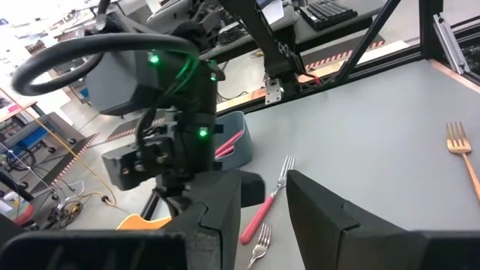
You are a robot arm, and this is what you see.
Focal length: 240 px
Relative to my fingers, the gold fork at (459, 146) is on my right.
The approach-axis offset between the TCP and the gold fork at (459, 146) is 0.25 metres.
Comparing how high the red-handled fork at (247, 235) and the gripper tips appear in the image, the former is lower.
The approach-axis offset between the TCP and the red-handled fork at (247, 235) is 0.23 metres.
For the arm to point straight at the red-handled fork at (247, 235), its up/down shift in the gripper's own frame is 0.24 metres down.
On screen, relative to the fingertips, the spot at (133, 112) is higher.
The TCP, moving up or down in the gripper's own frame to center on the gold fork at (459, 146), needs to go 0.08 metres down.
